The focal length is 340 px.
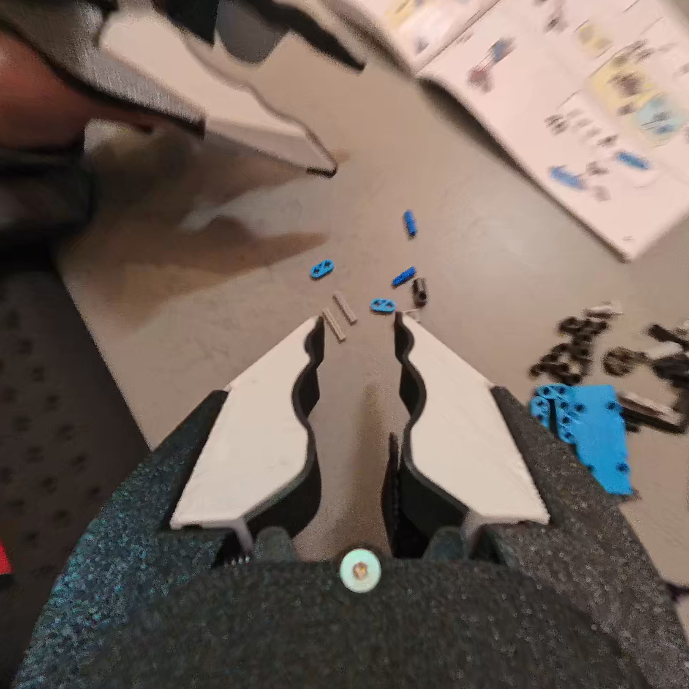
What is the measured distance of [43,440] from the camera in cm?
21.9

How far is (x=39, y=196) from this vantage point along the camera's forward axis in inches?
9.14

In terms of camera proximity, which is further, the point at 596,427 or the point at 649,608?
the point at 596,427

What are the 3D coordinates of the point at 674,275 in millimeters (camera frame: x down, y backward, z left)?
(-39, -184, -189)

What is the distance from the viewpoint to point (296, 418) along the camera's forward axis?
3.31 inches

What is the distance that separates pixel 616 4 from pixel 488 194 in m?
0.135

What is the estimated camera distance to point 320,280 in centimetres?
22.5

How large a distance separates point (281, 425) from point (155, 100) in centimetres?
14.9

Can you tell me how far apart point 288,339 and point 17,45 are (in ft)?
0.611

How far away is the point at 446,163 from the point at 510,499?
0.220 metres

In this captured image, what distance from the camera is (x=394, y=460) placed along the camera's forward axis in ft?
0.644

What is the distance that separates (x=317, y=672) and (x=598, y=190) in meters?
0.257

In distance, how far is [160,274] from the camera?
0.813 feet

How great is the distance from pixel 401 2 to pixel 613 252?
0.212 metres

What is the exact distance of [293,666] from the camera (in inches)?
1.64

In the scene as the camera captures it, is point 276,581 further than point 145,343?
No

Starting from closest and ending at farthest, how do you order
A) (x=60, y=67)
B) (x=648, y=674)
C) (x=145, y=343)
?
(x=648, y=674) < (x=60, y=67) < (x=145, y=343)

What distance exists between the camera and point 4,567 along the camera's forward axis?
21.2cm

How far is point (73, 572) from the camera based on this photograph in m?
0.057

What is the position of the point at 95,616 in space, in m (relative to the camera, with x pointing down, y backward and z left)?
(0.040, -0.051, 0.036)

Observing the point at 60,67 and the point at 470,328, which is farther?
the point at 470,328

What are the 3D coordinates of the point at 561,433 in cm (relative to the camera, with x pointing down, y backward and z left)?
(4.8, -17.5, -11.7)

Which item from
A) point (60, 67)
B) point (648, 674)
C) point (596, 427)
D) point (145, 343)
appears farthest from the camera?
point (145, 343)
